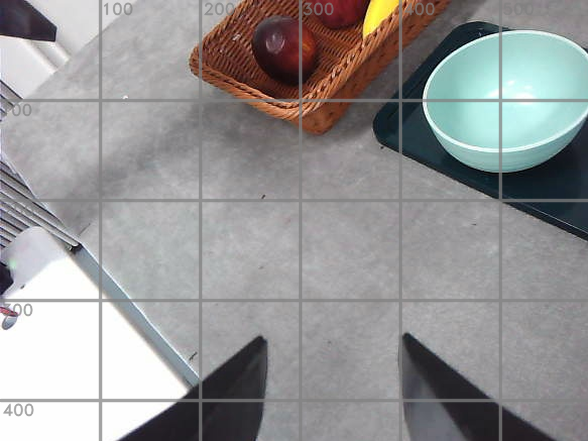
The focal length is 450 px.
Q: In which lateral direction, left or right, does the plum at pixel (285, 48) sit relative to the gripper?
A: Left.
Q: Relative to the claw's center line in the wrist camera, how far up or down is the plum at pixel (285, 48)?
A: 8.6 centimeters up.
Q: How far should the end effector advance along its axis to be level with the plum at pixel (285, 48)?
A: 38.6 centimeters.
